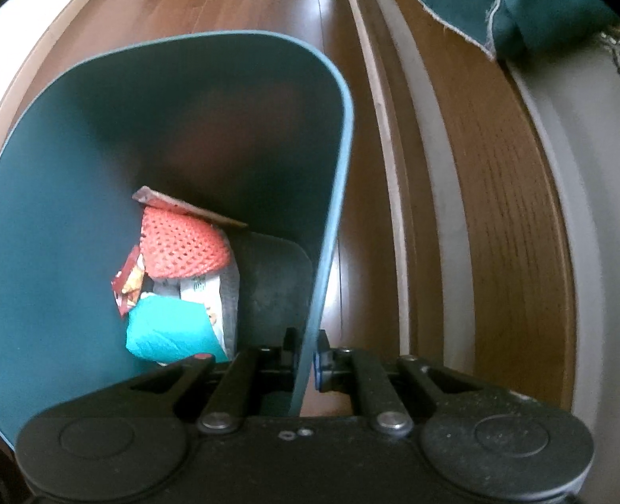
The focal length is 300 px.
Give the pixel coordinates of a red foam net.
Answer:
[181,246]

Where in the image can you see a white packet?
(201, 289)

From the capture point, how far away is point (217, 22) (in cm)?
47.9

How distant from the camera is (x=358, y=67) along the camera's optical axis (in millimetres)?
443

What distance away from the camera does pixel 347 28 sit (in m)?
0.468

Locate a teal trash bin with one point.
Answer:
(74,194)

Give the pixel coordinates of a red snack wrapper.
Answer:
(128,285)

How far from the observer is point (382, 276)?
37.0cm

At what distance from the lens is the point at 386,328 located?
1.160 ft

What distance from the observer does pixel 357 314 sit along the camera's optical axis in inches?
14.19

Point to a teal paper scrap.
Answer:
(169,333)

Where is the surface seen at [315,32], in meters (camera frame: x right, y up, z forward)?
(0.012, 0.463, 0.493)

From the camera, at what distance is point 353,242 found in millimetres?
382

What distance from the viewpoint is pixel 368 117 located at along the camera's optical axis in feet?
1.379
